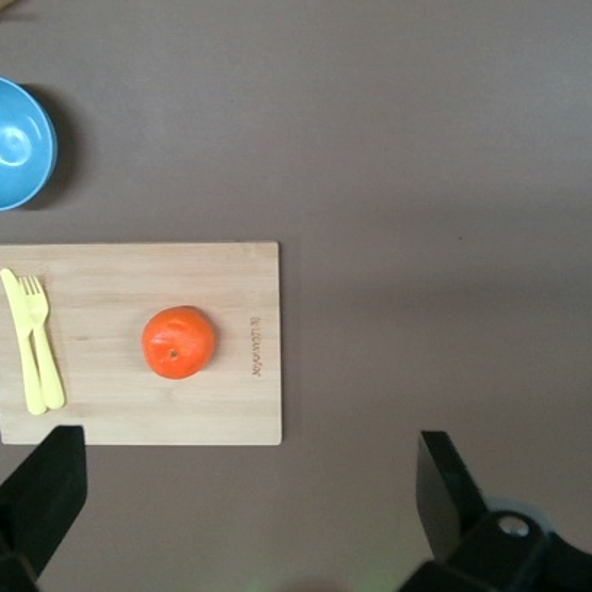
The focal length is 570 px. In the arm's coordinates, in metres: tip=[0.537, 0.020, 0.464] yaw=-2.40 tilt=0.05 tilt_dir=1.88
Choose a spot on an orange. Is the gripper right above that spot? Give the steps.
Orange: at (178, 336)
Going straight down, the gripper lands at: (288, 248)
Offset right in the image ≈ -0.113 m
Offset up in the image ≈ -0.080 m
Image right, in the arm's axes = (cos(yaw), sin(yaw)) = (cos(-2.40), sin(-2.40)) = (-0.737, -0.675)
Image up, in the arm's axes = (-sin(yaw), cos(yaw)) = (0.675, -0.737)
Move = offset right * image right + offset up * image up = -0.113 * (-0.737, -0.675) + (-0.080) * (0.675, -0.737) = (0.029, 0.135) m
Target = tip + move = (0.537, 0.020) + (0.029, 0.135) = (0.566, 0.155) m
Distance to move = sqrt(0.029^2 + 0.135^2) = 0.138 m
Lined up (within 0.02 m)? 0.138 >= 0.02, so no
